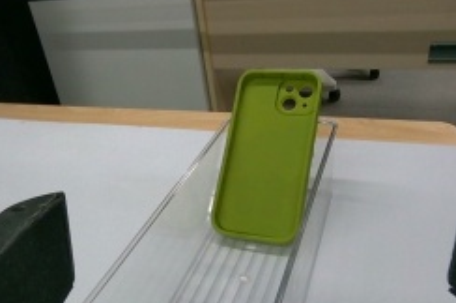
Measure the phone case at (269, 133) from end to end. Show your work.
Actual size: about 15.3 cm
Edge pixels: (253, 240), (279, 72)
Size in pixels = sqrt((279 - 253)^2 + (240 - 72)^2) = 170 px
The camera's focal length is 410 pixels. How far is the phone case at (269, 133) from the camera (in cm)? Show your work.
Distance from the camera = focal length * actual size / size in pixels = 410 * 15.3 / 170 = 36.9 cm
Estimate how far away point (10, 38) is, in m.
1.518
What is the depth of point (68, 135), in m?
0.562
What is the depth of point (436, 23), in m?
1.267
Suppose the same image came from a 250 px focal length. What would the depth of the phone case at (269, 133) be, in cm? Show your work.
Distance from the camera = focal length * actual size / size in pixels = 250 * 15.3 / 170 = 22.5 cm
